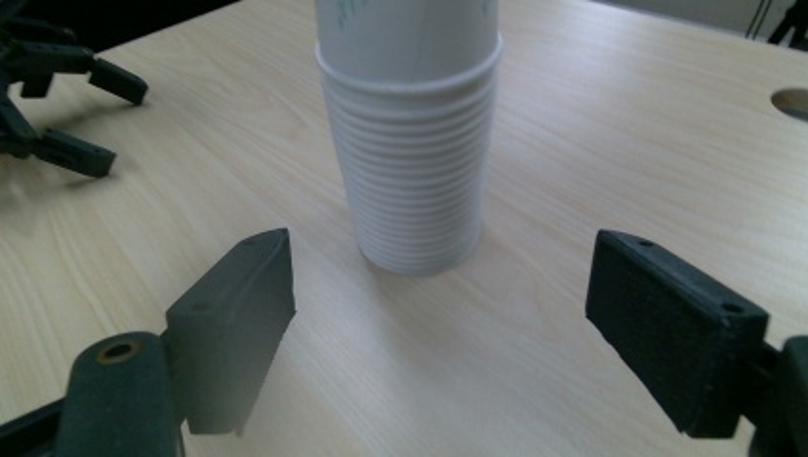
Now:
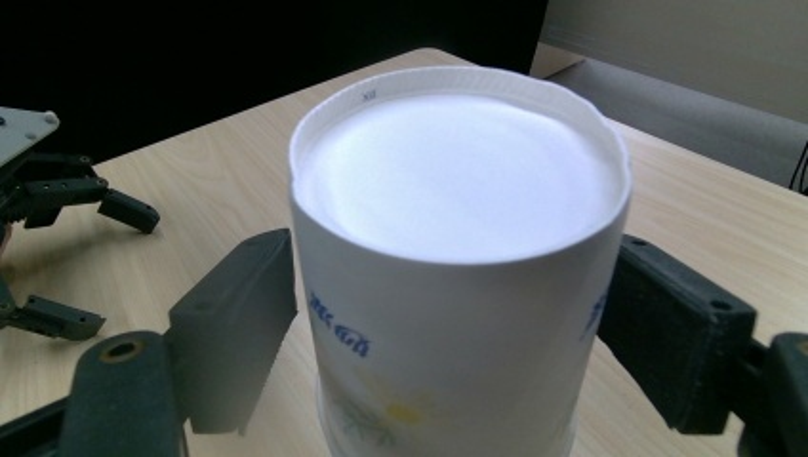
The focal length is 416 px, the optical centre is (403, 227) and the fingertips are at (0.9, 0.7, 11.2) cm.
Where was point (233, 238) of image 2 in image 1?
[221, 102]
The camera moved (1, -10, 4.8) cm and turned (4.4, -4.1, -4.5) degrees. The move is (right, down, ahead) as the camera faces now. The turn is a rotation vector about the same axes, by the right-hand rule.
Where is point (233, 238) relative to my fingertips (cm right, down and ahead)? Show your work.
In image 1: (221, 102)
Lens distortion: small
Corrected for the turn = (221, 102) rotated by (-4.4, 4.1, 4.5) degrees = (267, 127)
Disparity in y = 127 − 238 = -111 px
Pixels from centre = 127 − 227 = -100 px
Depth = (focal length × move down − pixels from centre × move ahead) ÷ disparity = (416 × (-10) − (-100) × 4.8) ÷ (-111) = (-4160 − (-480)) ÷ (-111) = -3680 ÷ (-111) = 33.2 cm
Right of the camera = (x − centre x) × depth ÷ focal length = (233 − 403) × 33.2 ÷ 416 = -13.6 cm
Down from the camera = (y − centre y) × depth ÷ focal length = (238 − 227) × 33.2 ÷ 416 = 0.9 cm
From the fingertips = (right, down, depth) − fingertips = (-13.6, 0.9, 33.2) − (0.9, 0.7, 11.2) = (-14.5, 0.2, 22.0) cm
Is that point where the fingertips would close? no
